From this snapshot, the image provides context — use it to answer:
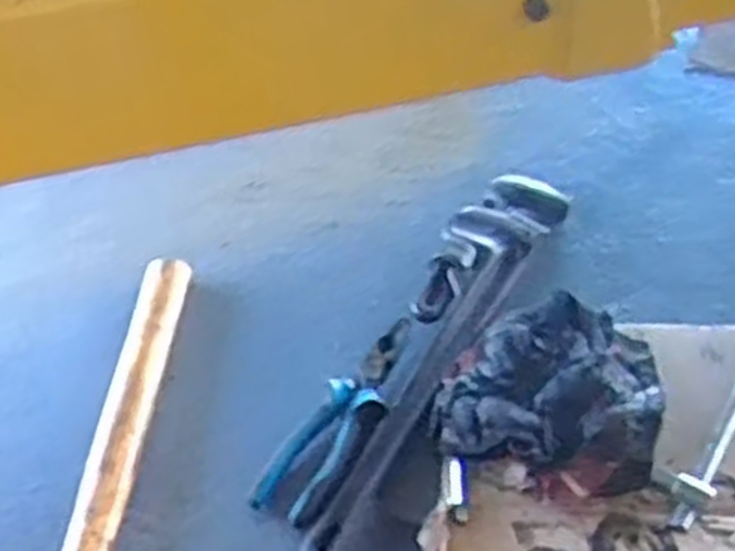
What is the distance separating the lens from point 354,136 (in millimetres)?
1046

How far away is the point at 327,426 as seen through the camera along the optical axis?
31.42 inches

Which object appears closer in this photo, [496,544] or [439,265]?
[496,544]

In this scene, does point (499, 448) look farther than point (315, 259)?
No

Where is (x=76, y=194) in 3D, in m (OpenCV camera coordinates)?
(-0.285, -0.079, 1.014)

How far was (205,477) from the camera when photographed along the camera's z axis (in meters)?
0.79

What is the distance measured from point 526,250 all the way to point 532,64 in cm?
37.2

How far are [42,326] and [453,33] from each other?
20.95 inches

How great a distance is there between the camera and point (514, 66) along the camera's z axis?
0.55 metres

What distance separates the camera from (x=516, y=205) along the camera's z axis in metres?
0.94

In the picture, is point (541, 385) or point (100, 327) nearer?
point (541, 385)

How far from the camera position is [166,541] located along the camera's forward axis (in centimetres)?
75.6

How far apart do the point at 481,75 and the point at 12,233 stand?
0.60 metres

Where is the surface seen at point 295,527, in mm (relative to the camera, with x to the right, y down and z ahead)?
(-52, 182, 747)

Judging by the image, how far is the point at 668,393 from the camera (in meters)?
0.78

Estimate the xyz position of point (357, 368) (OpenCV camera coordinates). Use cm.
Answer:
(-0.8, 7.4, 82.9)

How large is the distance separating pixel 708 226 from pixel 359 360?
1.146 feet

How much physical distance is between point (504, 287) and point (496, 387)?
0.399 feet

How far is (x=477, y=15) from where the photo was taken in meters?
0.52

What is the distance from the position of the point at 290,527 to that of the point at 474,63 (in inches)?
14.77

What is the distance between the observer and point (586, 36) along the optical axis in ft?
1.76
